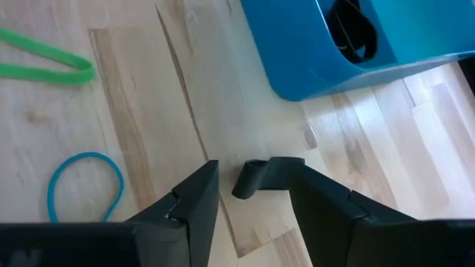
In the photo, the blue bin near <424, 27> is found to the right of the gripper.
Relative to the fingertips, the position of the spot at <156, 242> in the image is lower.
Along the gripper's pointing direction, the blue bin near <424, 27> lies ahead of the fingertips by 6.1 inches.
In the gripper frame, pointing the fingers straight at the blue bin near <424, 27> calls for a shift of 6.7 inches to the right and 2.7 inches up.
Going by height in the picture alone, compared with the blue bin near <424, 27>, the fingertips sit lower.
